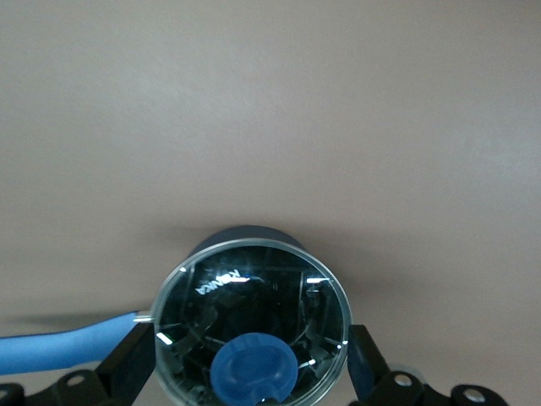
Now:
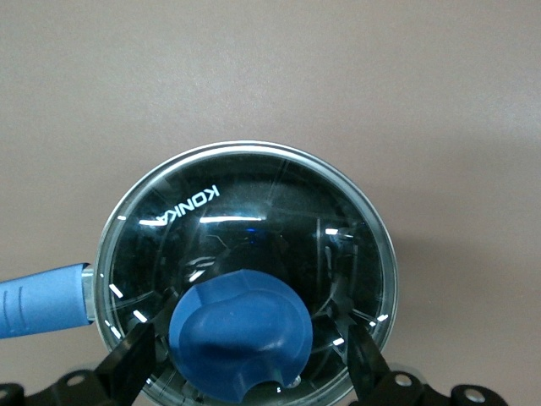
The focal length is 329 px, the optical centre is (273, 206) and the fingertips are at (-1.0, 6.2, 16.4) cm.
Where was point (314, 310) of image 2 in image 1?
[293, 340]
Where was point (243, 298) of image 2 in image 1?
[257, 350]
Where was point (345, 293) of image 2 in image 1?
[316, 331]
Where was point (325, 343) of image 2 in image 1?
[302, 363]
